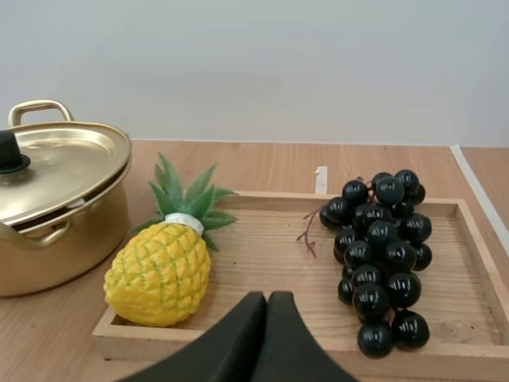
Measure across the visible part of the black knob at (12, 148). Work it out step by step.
Real size ≈ 2.9 cm
Endpoints: (12, 133), (12, 172)
Size in the image = 172 - 133 = 39 px
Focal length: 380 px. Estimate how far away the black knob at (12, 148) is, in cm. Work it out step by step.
Depth = focal length · real size / size in the image = 380 · 2.9 / 39 = 28.3 cm
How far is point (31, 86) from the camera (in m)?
0.460
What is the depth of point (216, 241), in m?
0.320
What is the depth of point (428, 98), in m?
0.445
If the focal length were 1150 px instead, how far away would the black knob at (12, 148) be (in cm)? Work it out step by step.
Depth = focal length · real size / size in the image = 1150 · 2.9 / 39 = 85.5 cm
